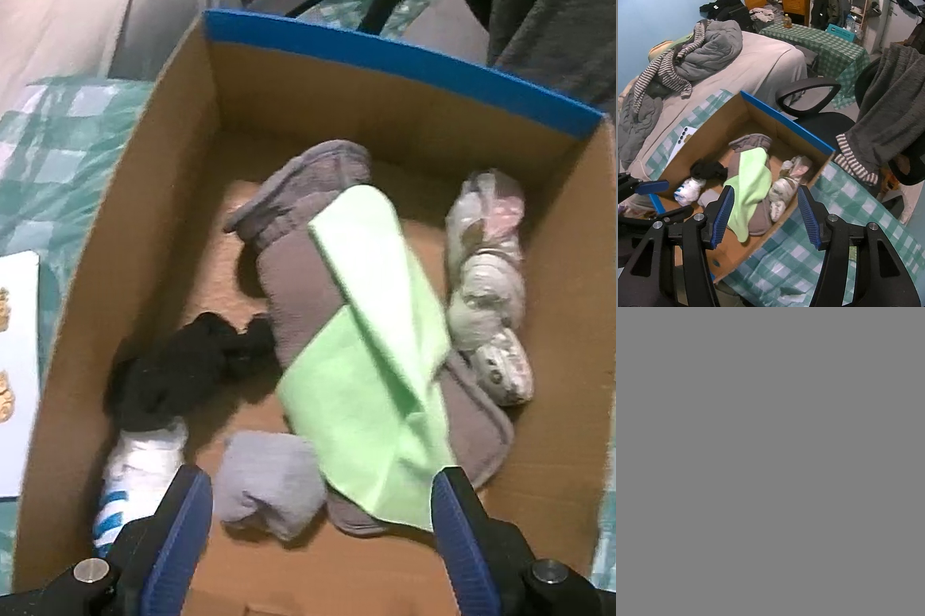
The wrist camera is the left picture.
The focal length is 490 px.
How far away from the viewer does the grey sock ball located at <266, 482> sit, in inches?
8.8 inches
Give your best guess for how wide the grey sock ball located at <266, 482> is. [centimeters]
5.7 centimeters
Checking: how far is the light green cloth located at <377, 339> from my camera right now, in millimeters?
222 millimeters
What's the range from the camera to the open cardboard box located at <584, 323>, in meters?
0.211 meters
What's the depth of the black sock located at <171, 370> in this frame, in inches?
9.2 inches
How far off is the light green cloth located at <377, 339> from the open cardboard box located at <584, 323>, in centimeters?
10.2 centimeters
